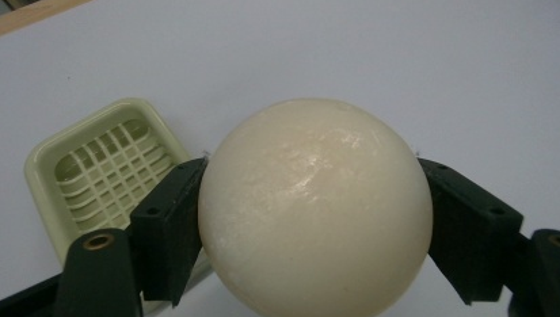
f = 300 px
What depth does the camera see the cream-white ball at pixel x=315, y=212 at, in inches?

~2.7 inches

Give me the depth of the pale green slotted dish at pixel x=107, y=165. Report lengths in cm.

~19.3 centimetres

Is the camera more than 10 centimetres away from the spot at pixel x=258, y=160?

no

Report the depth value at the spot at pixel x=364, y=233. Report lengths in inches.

~2.7 inches

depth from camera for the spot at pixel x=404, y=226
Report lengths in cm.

~7.2 centimetres

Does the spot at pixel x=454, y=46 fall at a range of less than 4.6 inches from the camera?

no

